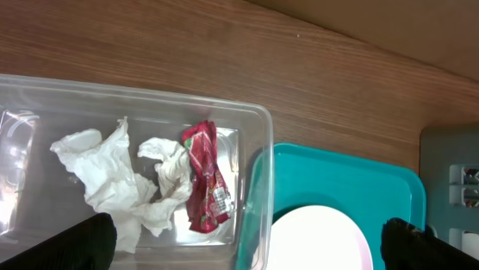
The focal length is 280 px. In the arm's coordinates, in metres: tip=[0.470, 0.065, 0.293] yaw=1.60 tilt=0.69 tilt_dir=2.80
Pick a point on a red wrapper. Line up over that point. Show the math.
Red wrapper: at (209, 202)
Where the gripper would land: (189, 193)
Offset right in the picture ≈ 0.026 m
Offset up in the picture ≈ -0.011 m
Picture right, in the arm's axes = (cos(yaw), sin(yaw)) = (cos(1.60), sin(1.60)) = (-0.029, 1.000)
Picture up, in the arm's axes = (-sin(yaw), cos(yaw)) = (-1.000, -0.029)
Move = offset right * picture right + offset up * picture up = 0.026 * (-0.029, 1.000) + (-0.011) * (-1.000, -0.029) = (0.010, 0.026) m
New position = tip + move = (0.470, 0.065) + (0.010, 0.026) = (0.480, 0.091) m
Distance to move = sqrt(0.010^2 + 0.026^2) = 0.028 m
Lined up to begin with (within 0.02 m)? 0.028 >= 0.02, so no
